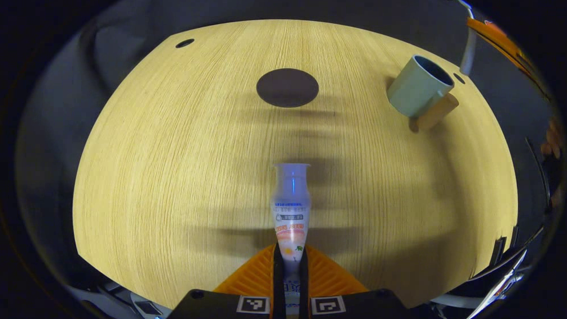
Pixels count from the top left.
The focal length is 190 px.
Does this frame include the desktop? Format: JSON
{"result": true}
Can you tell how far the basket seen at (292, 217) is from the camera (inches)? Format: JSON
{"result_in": null}
